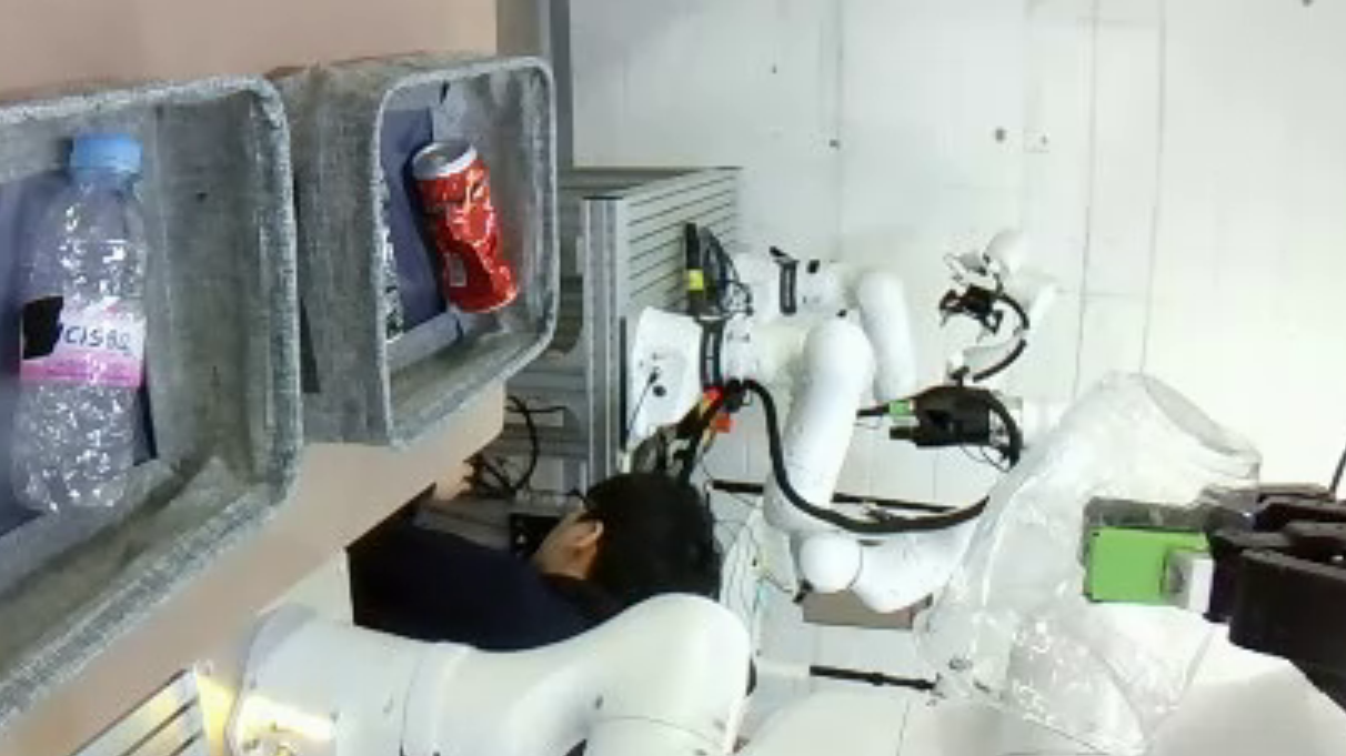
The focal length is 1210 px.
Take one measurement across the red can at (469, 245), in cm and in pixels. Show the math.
Physical size ~ 13.2 cm
Edges: (441, 145), (488, 312)
Size in the image = sqrt((488 - 441)**2 + (312 - 145)**2) = 173 px
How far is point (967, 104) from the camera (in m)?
3.13
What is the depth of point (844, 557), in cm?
184.7
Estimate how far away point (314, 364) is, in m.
0.70
